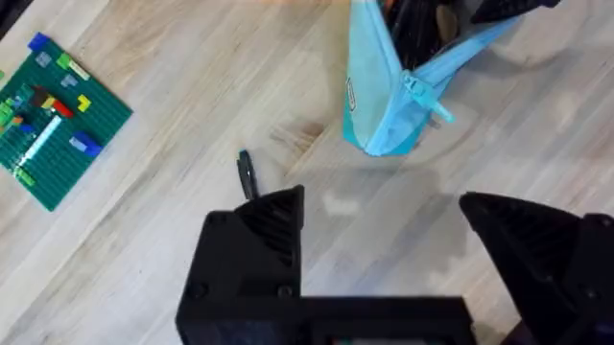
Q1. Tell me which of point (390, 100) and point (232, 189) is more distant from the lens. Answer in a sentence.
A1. As for point (390, 100) and point (232, 189), the farther away is point (232, 189).

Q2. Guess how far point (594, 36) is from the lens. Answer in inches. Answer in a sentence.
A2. The camera is separated from point (594, 36) by 14.7 inches.

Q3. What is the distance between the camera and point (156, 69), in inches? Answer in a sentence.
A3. From the viewpoint of this photo, point (156, 69) is 17.0 inches away.

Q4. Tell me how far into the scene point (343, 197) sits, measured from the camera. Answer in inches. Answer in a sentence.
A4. Point (343, 197) lies at roughly 15.5 inches from the camera.

